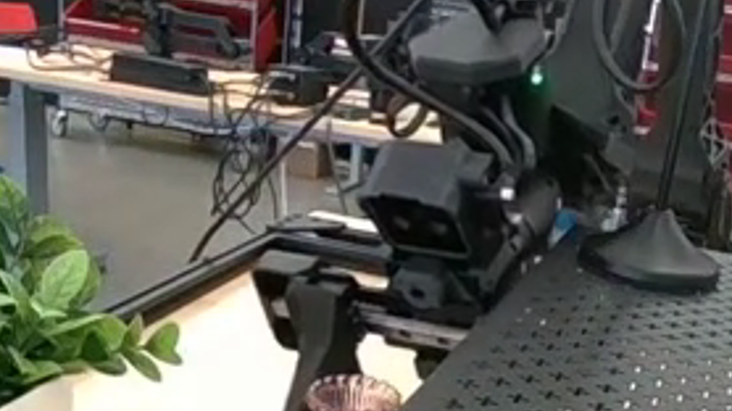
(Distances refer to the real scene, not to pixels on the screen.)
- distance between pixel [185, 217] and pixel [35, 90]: 1.16 m
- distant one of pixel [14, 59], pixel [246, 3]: Pixel [246, 3]
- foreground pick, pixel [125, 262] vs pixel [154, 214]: Pixel [125, 262]
